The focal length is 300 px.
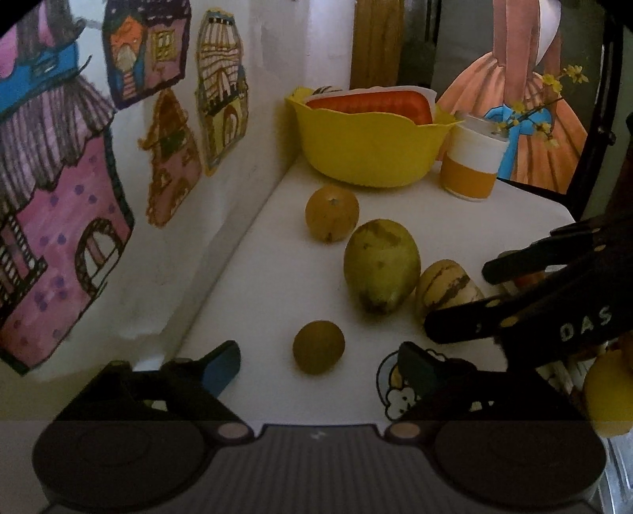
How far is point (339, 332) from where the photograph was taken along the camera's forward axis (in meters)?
0.159

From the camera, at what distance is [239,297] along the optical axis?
198 mm

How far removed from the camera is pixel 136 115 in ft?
0.262

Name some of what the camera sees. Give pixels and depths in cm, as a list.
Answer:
- small brown round fruit (319,347): 14.9 cm
- striped pale melon (447,288): 15.7 cm
- green pear (382,266): 16.6 cm
- yellow bowl (368,146): 27.0 cm
- orange-and-white cup (471,162): 31.1 cm

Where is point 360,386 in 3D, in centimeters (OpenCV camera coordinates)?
(2.3, 6.2, 15.3)

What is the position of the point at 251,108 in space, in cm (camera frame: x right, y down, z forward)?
(-5.5, -13.5, 20.6)

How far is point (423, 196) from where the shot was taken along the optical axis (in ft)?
1.106

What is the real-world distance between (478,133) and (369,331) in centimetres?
27.8

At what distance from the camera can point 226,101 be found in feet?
0.510

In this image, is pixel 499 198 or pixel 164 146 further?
pixel 499 198

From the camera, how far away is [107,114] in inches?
2.62

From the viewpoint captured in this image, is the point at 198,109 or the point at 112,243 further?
the point at 198,109

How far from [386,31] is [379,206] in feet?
0.993

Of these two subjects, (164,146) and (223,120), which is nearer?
(164,146)

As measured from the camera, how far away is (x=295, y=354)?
0.151 meters

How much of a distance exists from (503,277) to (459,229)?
0.102 m

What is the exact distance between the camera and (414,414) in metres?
0.068

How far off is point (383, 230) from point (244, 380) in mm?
121
